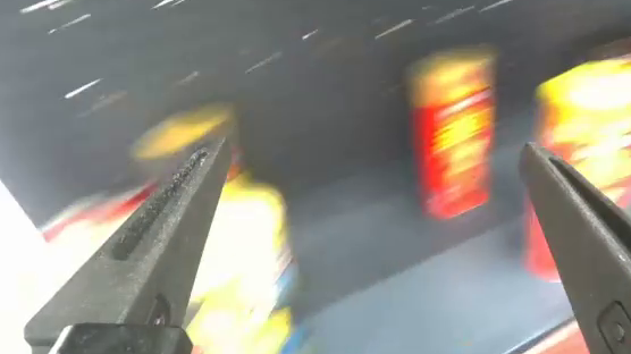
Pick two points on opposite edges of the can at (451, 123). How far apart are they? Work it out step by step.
True size ~ 24.0 cm
Edge pixels: (451, 50), (451, 217)
Size in pixels = 217 - 50 = 167 px
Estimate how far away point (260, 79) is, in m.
0.45
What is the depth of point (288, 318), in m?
0.38
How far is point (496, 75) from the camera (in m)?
0.59
